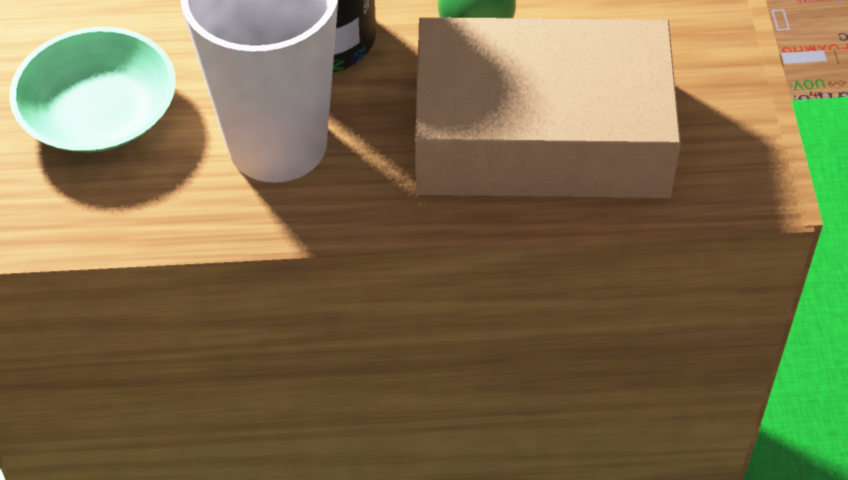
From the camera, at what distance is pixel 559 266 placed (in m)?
0.844

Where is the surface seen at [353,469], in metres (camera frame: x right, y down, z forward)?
(-0.042, 0.138, 1.000)

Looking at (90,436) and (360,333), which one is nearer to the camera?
(360,333)

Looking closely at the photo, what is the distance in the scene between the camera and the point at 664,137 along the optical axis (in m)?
0.813

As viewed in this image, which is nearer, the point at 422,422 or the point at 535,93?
the point at 535,93

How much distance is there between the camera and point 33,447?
3.138ft

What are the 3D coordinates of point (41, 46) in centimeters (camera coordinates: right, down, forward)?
(-20.3, -10.3, 88.4)

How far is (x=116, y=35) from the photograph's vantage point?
891mm

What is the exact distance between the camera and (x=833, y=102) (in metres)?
1.485

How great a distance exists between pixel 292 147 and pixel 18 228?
0.473ft

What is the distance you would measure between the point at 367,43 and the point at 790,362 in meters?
0.573

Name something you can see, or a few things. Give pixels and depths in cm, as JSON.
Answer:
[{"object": "box", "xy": [545, 108], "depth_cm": 82.4}]

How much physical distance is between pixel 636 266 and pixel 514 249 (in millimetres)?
66

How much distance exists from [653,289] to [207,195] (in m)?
0.235

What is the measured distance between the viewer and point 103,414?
932 mm

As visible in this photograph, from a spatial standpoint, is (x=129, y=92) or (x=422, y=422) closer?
(x=129, y=92)

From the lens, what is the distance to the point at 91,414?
931mm

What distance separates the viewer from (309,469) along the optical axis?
0.997 m
